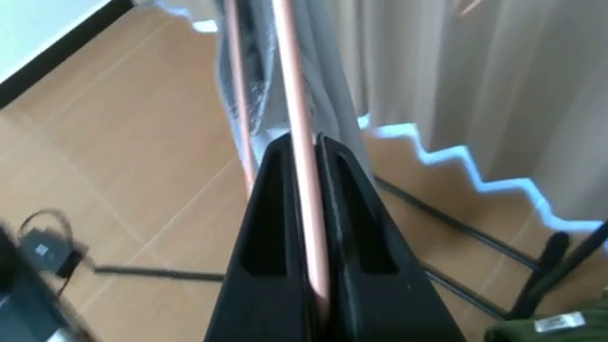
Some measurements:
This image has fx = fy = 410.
Weighing the surface at (x=549, y=208) against the surface at (x=30, y=113) for camera distance, the nearer is the surface at (x=549, y=208).
Seen from the camera, the surface at (x=42, y=190) lies at a depth of 54 inches.
The camera is separated from the surface at (x=502, y=179) by 43 inches.
The estimated distance from the surface at (x=42, y=190) to the surface at (x=502, y=151) is 58 inches.
The straight-line distance between the surface at (x=30, y=113) and the surface at (x=178, y=208) is 34 inches.
The vector from the surface at (x=502, y=179) to the surface at (x=535, y=165) has a length of 4 inches.
